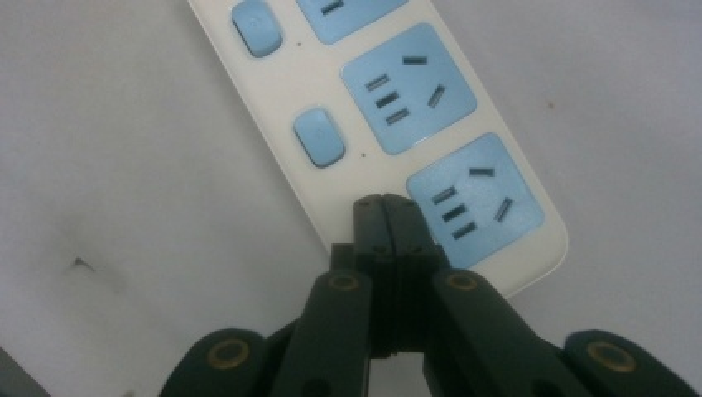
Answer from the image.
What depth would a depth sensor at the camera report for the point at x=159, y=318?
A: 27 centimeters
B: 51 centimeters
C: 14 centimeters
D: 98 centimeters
C: 14 centimeters
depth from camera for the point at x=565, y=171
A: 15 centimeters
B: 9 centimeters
A: 15 centimeters
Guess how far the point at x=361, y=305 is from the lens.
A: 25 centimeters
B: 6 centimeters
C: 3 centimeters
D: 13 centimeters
B: 6 centimeters
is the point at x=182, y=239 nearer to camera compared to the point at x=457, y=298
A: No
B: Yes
A: No
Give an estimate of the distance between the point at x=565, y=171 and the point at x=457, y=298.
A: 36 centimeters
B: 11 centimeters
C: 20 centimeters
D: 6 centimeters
B: 11 centimeters
